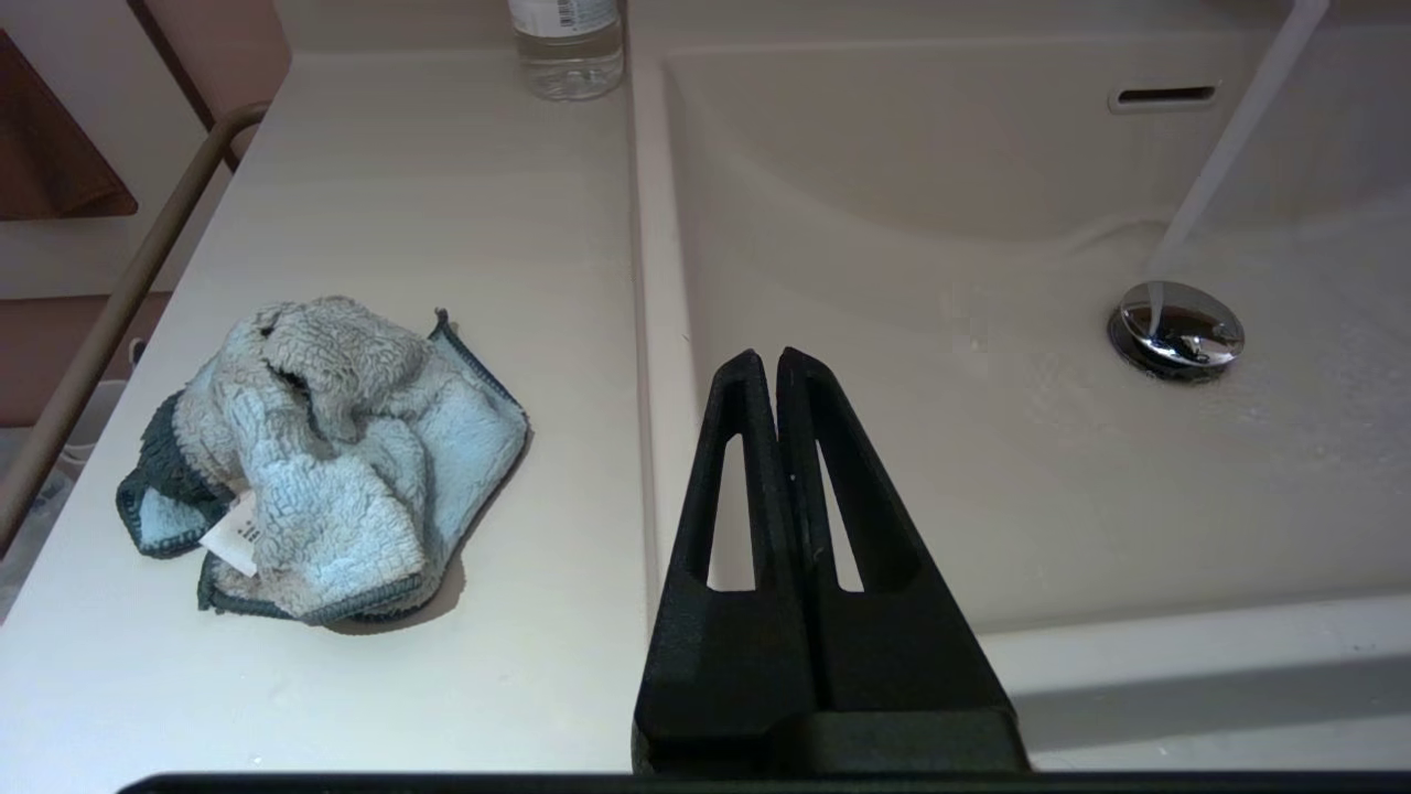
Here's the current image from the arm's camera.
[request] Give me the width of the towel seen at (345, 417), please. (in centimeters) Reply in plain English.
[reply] About 14.3cm across.
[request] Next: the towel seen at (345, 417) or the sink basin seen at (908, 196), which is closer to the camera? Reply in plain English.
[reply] The towel, I think.
